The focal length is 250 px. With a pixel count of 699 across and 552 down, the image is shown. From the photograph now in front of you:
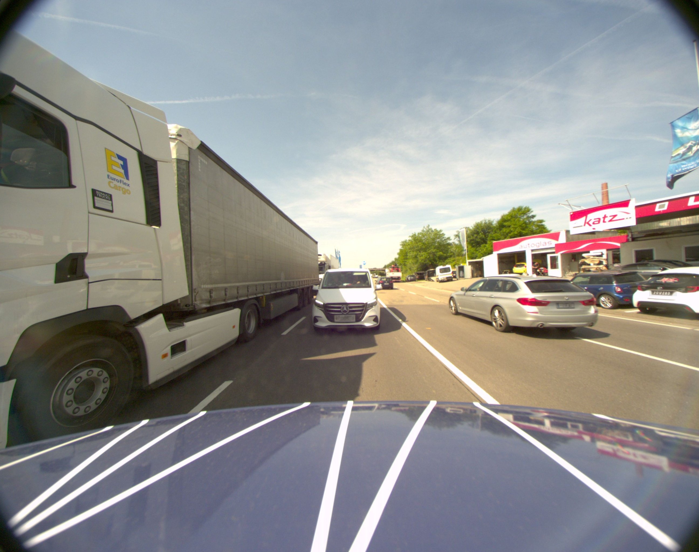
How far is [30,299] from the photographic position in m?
1.99

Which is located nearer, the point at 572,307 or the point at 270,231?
the point at 572,307

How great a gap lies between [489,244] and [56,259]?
49.3m

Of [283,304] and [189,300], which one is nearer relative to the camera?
[189,300]

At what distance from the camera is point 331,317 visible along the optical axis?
644 cm

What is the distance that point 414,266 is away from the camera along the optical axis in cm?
6451

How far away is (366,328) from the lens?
21.3 ft

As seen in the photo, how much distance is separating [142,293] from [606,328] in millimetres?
7175

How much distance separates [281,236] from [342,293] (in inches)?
138

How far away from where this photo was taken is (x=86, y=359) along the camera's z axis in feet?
7.87

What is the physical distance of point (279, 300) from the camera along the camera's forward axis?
9552 mm

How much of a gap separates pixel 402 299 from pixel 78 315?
15496mm

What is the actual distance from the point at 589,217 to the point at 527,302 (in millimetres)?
16132

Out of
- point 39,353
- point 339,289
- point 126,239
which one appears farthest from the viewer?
point 339,289

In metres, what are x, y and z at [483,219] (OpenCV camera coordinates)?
(25.00, -11.20, 46.40)

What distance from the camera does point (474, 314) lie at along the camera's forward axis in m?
7.68

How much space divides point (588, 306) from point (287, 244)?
28.3ft

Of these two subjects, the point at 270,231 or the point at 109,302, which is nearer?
the point at 109,302

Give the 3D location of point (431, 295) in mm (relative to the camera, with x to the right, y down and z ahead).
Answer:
(6195, 1310, 18889)

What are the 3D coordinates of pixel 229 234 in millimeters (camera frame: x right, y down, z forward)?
(-2565, -932, 5180)

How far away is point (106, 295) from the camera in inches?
103

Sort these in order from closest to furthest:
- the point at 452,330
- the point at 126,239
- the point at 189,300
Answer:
the point at 126,239 < the point at 189,300 < the point at 452,330

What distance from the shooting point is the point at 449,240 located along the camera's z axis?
55914 millimetres
